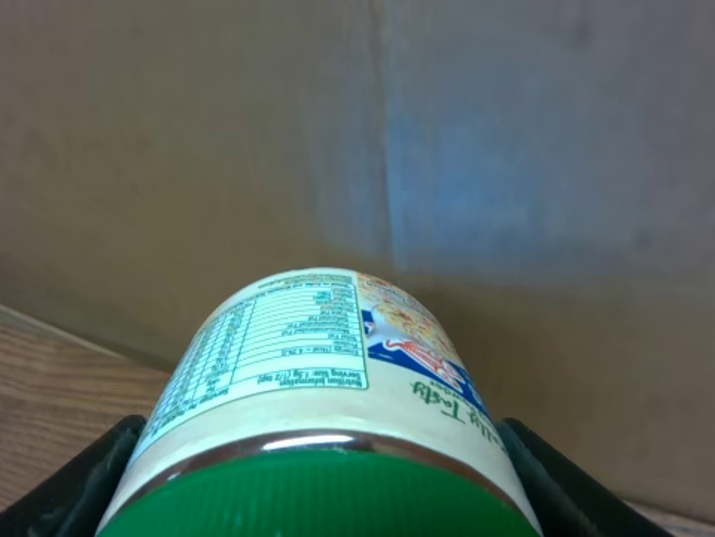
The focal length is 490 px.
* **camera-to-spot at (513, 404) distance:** 20.6 cm
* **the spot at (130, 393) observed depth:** 27.9 cm
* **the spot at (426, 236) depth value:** 16.5 cm
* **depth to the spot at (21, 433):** 26.6 cm
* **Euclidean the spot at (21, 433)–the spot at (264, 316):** 26.4 cm
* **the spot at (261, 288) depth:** 10.1 cm
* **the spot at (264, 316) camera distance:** 8.8 cm
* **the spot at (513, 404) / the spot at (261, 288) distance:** 14.6 cm
